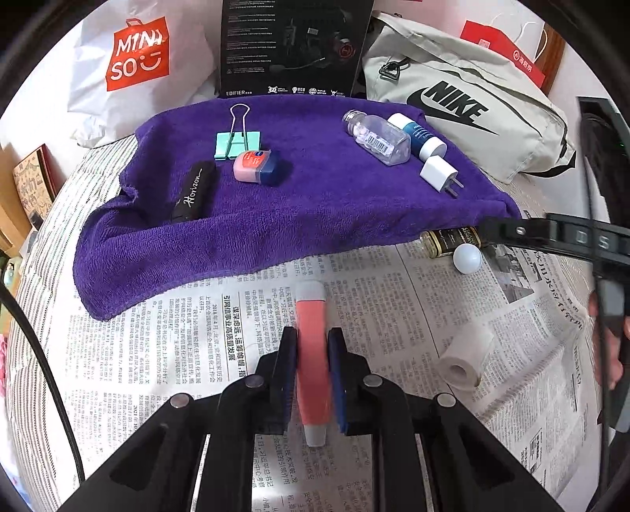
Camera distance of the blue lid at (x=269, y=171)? approx. 16.7 centimetres
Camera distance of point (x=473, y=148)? approx. 27.4 centimetres
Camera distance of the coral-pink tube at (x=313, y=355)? approx. 11.3 centimetres
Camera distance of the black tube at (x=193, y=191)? approx. 15.6 centimetres
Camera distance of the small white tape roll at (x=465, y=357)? approx. 10.4 centimetres
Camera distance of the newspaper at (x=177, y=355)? approx. 11.3 centimetres
